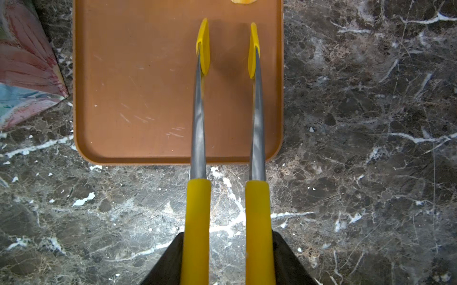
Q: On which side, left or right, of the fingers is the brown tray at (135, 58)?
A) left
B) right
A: A
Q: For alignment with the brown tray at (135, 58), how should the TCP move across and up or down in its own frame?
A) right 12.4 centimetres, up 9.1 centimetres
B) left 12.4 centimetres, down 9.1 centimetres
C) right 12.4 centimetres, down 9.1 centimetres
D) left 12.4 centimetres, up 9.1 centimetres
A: D
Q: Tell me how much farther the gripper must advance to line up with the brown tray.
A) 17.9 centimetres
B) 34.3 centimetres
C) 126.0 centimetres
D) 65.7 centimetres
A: A
